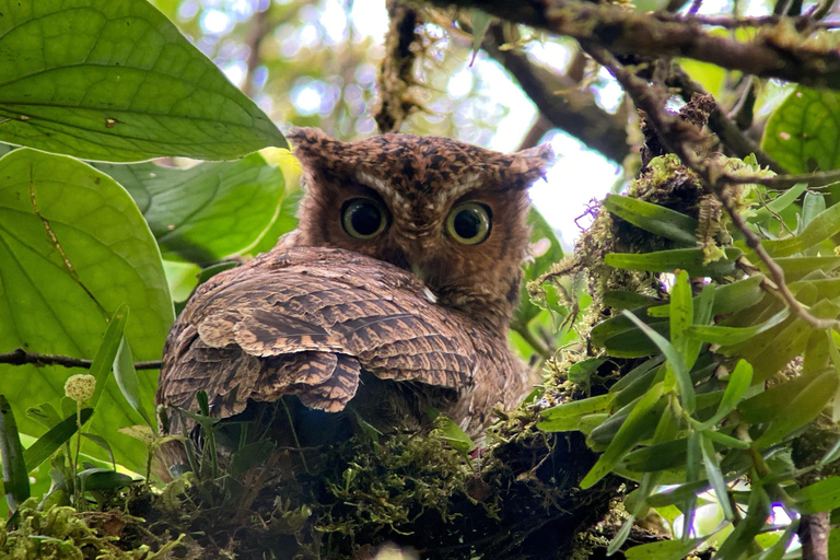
Compute the norm of the vector from the green leaf at (205, 203) to the tree branch at (562, 101).
Answer:
206 mm
Is distance camera to the green leaf at (205, 203) smaller than 300 mm?
Answer:
No
If I'm looking through this camera, how far away is the tree branch at (562, 101)?
Answer:
586 mm
What depth would a depth sensor at the camera report for point (811, 272)?
Answer:
322 mm
